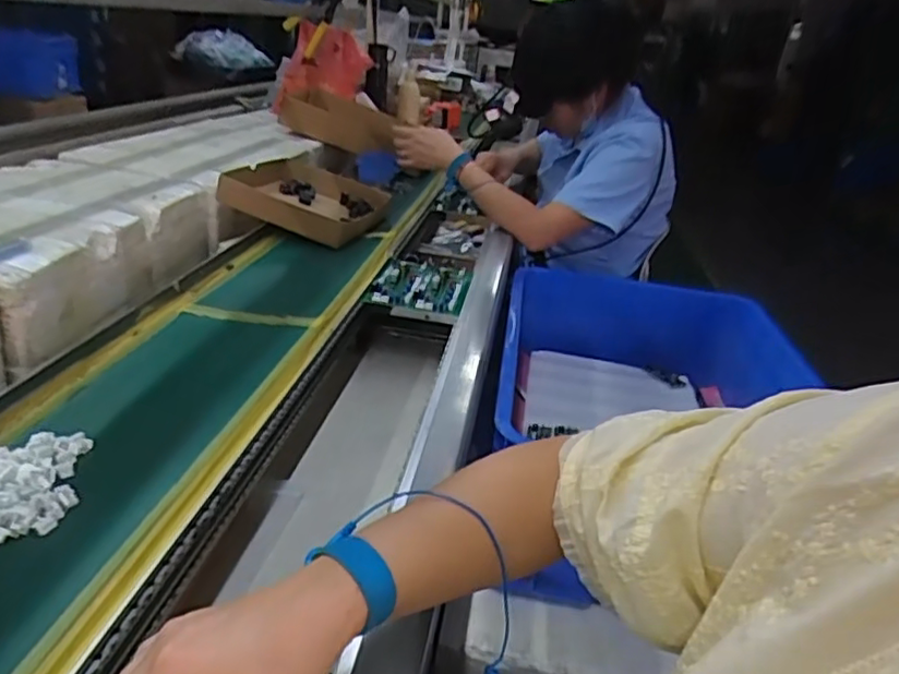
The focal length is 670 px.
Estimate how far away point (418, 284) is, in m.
0.96
